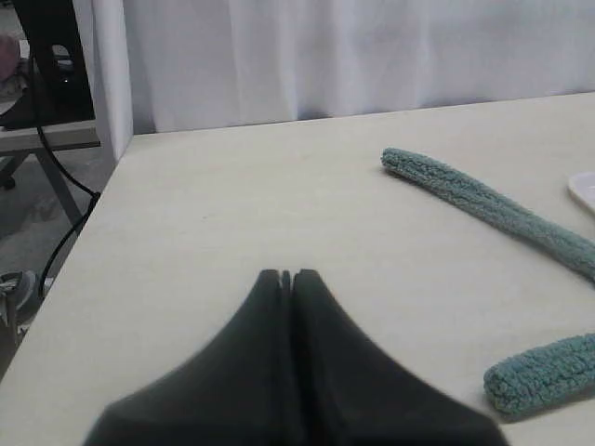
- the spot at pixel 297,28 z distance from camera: 618 mm
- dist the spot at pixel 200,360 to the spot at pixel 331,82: 622 mm
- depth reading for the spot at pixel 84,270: 439 mm
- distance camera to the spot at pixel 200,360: 72 mm
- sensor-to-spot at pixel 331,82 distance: 658 mm
